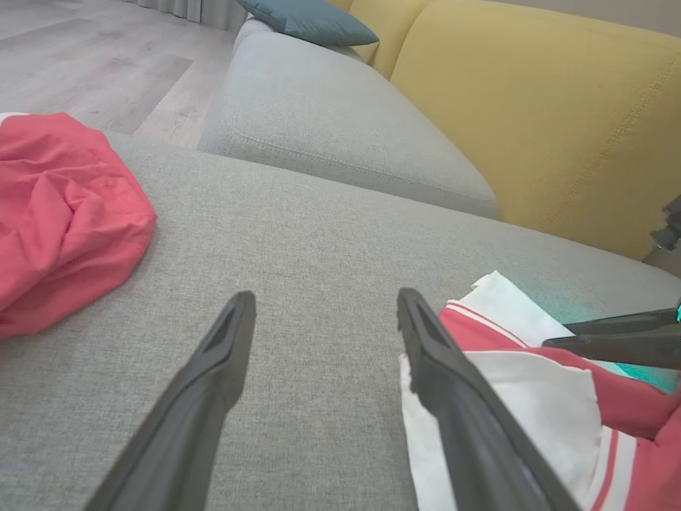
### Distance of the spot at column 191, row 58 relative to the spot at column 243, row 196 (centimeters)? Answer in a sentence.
The distance separating the spot at column 243, row 196 and the spot at column 191, row 58 is roughly 219.9 centimeters.

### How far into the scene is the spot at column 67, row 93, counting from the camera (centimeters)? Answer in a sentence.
Measured from the camera, the spot at column 67, row 93 is 121.2 centimeters away.

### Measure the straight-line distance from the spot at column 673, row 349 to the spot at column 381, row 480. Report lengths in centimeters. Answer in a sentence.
The Euclidean distance from the spot at column 673, row 349 to the spot at column 381, row 480 measures 20.2 centimeters.

